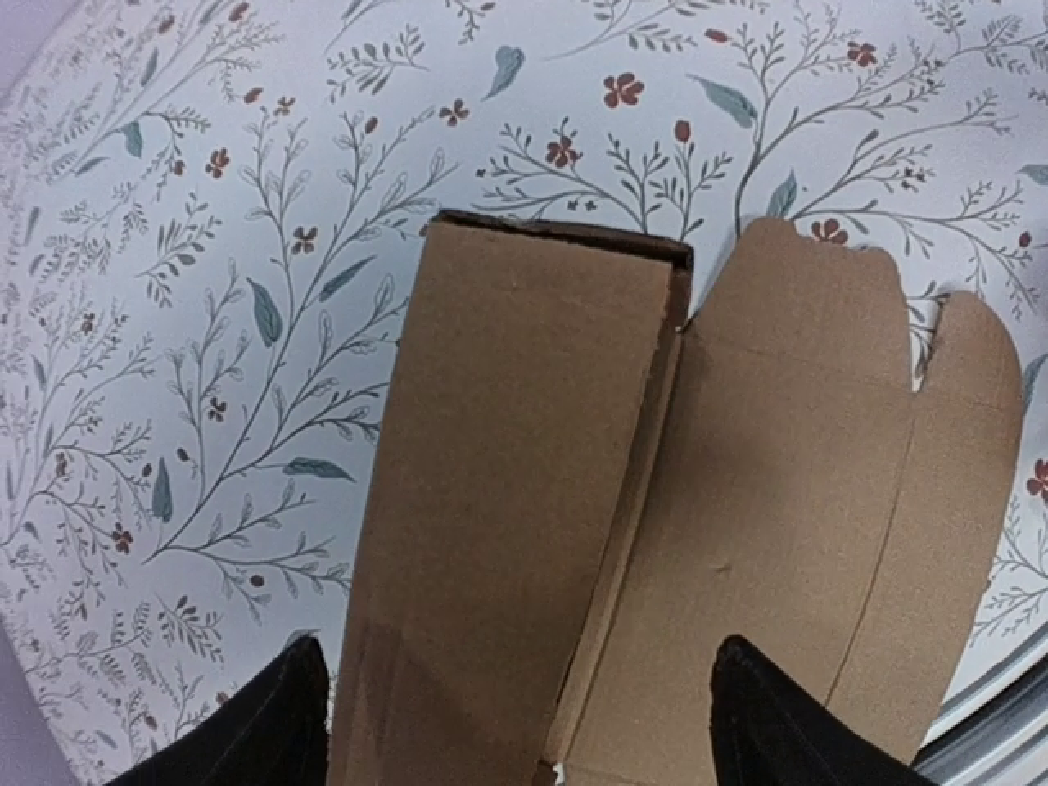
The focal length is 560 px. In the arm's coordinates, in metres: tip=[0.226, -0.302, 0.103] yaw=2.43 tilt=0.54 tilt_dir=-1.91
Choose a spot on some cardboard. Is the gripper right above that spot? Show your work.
Cardboard: at (562, 519)
Spot straight below the gripper: (529, 655)
Gap right in the picture ≈ 0.006 m
Gap up in the picture ≈ 0.028 m
Picture right, in the arm's axes = (cos(yaw), sin(yaw)) = (cos(2.43), sin(2.43)) = (-0.757, 0.653)
Picture up, in the arm's axes = (-sin(yaw), cos(yaw)) = (-0.653, -0.757)
Move = gap right · picture right + gap up · picture up = 0.006 · (-0.757, 0.653) + 0.028 · (-0.653, -0.757) = (-0.023, -0.017) m
Goal = tip + move = (0.226, -0.302) + (-0.023, -0.017) = (0.203, -0.319) m
Length of the move = √((-0.023)² + (-0.017)²) = 0.029 m
Lined up (within 0.02 m)? 0.029 ≥ 0.02, so no
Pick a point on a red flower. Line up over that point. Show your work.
Red flower: at (624, 90)
Spot straight below the gripper: (529, 655)
Gap right in the picture ≈ 0.019 m
Gap up in the picture ≈ 0.172 m
Picture right, in the arm's axes = (cos(yaw), sin(yaw)) = (cos(2.43), sin(2.43)) = (-0.757, 0.653)
Picture up, in the arm's axes = (-sin(yaw), cos(yaw)) = (-0.653, -0.757)
Move = gap right · picture right + gap up · picture up = 0.019 · (-0.757, 0.653) + 0.172 · (-0.653, -0.757) = (-0.127, -0.118) m
Goal = tip + move = (0.226, -0.302) + (-0.127, -0.118) = (0.099, -0.420) m
Length of the move = √((-0.127)² + (-0.118)²) = 0.173 m
Lined up before the move (within 0.02 m)? 0.173 ≥ 0.02, so no
